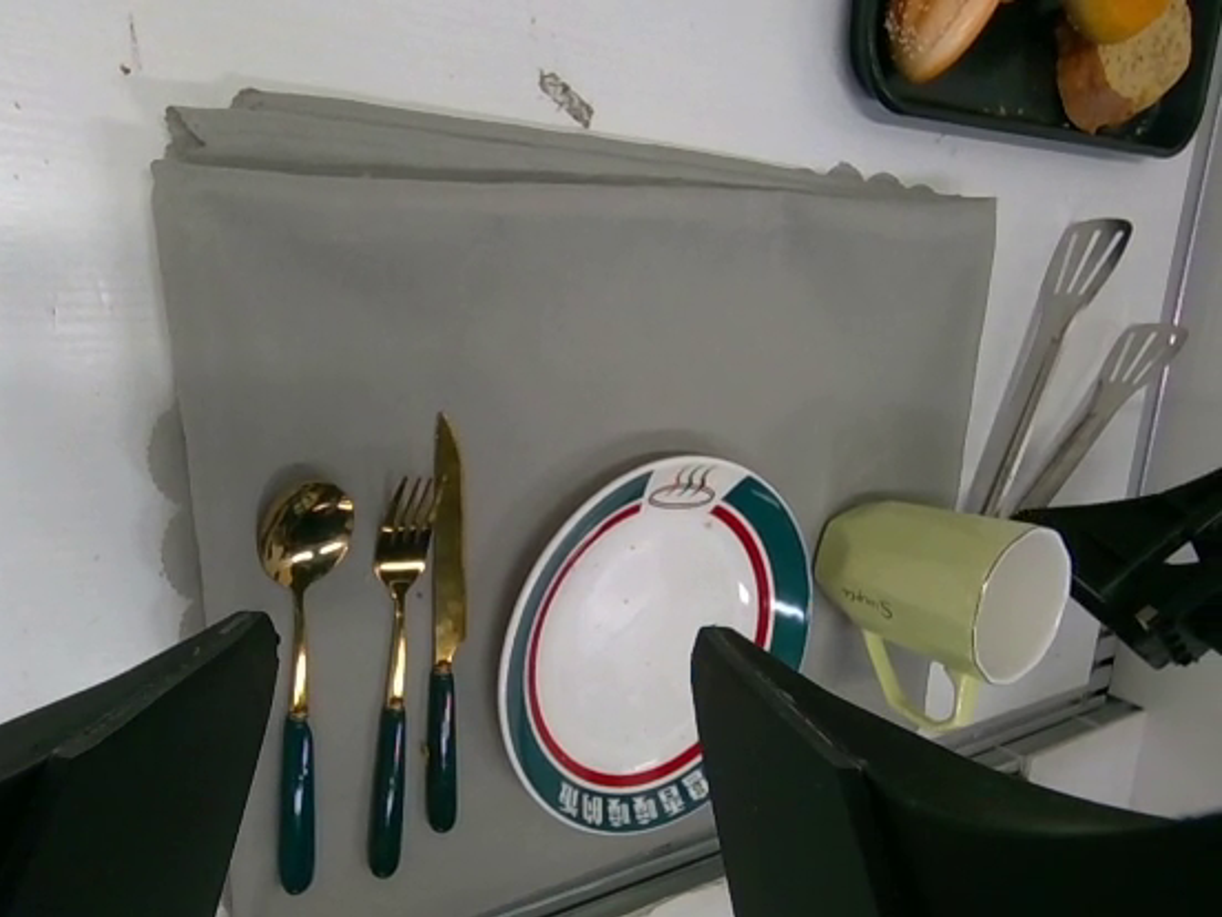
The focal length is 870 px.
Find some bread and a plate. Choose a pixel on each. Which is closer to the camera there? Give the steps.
Bread: pixel (1112, 83), depth: about 52.6 cm
Plate: pixel (687, 543), depth: about 45.0 cm
Depths: 45.0 < 52.6
Closer: plate
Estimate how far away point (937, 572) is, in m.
0.44
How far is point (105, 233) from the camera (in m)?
0.30
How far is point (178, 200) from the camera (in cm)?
29.2
